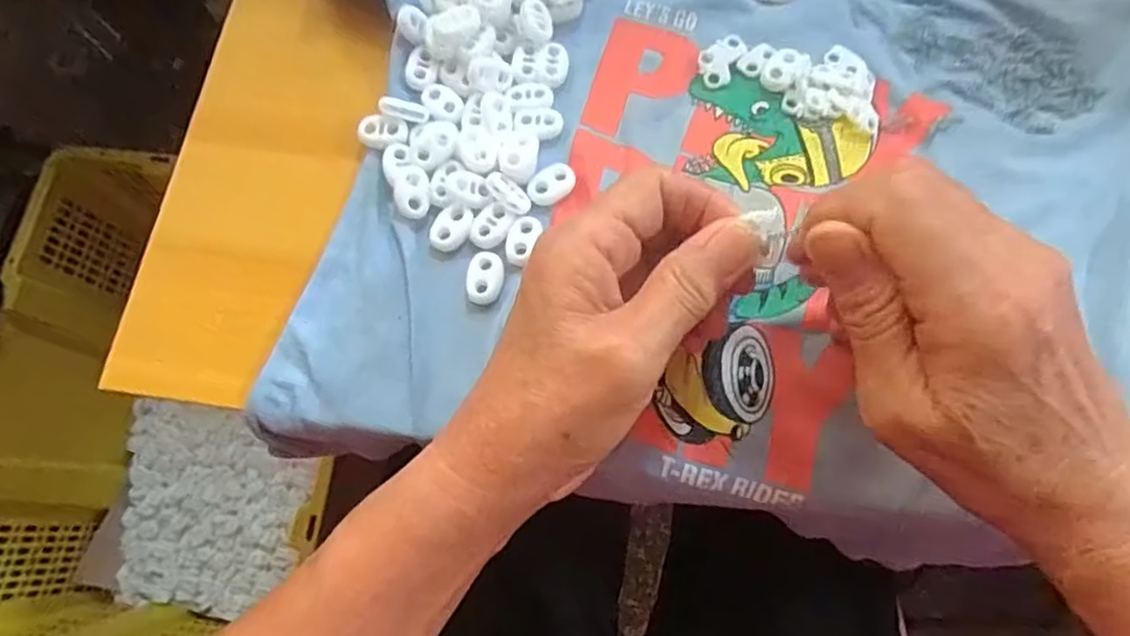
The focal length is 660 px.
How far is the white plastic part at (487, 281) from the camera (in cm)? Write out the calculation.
Edge pixels: (484, 251), (484, 306)
True span ~ 2.3 cm
Span in the image = 306 - 251 = 55 px
Distance = focal length * true span / span in the image = 660 * 2.3 / 55 = 27.6 cm
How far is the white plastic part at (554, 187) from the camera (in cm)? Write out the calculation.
Edge pixels: (529, 198), (573, 170)
True span ~ 2.3 cm
Span in the image = sqrt((573 - 529)**2 + (198 - 170)**2) = 52 px
Distance = focal length * true span / span in the image = 660 * 2.3 / 52 = 29.2 cm
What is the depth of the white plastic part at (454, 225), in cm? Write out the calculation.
Edge pixels: (463, 205), (439, 251)
True span ~ 2.2 cm
Span in the image = sqrt((463 - 439)**2 + (251 - 205)**2) = 52 px
Distance = focal length * true span / span in the image = 660 * 2.2 / 52 = 27.9 cm
